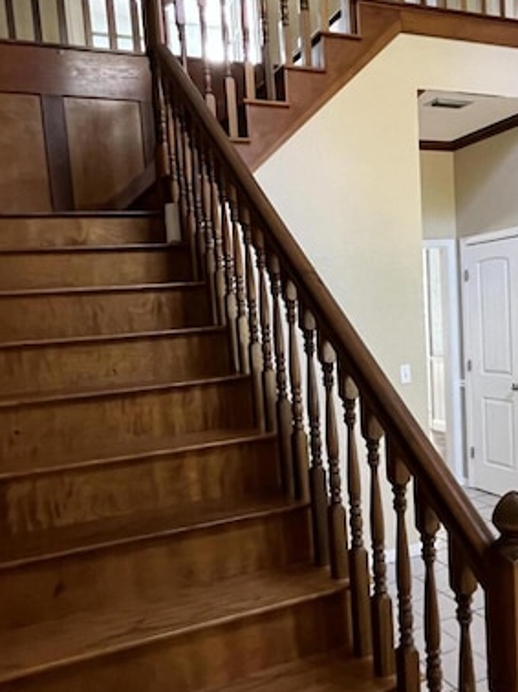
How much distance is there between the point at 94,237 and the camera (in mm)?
3029

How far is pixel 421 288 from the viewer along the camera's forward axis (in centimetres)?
379

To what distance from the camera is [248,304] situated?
7.99ft

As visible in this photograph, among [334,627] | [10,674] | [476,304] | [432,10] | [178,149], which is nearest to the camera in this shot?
[10,674]

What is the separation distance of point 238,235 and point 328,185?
124 centimetres

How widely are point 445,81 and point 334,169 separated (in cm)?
86

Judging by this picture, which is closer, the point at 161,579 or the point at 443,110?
the point at 161,579

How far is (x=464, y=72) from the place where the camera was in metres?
3.88

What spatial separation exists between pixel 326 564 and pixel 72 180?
8.47 feet

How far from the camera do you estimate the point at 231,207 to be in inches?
98.1

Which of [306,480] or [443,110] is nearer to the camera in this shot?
[306,480]

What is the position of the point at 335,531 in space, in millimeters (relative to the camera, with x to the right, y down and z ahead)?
(227, 547, 1957)

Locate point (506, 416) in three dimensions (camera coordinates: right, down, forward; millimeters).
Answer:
(1791, 522, 4843)

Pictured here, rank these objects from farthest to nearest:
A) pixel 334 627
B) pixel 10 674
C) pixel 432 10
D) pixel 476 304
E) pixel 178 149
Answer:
1. pixel 476 304
2. pixel 432 10
3. pixel 178 149
4. pixel 334 627
5. pixel 10 674

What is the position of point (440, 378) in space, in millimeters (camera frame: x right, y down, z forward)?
(2178, 407, 8079)

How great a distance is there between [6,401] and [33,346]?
0.93ft

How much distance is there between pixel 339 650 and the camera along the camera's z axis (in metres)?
1.84

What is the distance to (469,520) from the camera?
1342mm

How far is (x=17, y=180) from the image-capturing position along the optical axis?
3.63 metres

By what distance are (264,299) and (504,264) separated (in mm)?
3005

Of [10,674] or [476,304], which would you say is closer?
[10,674]

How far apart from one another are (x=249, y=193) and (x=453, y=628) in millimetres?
2191

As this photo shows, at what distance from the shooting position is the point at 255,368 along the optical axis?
2.38 metres
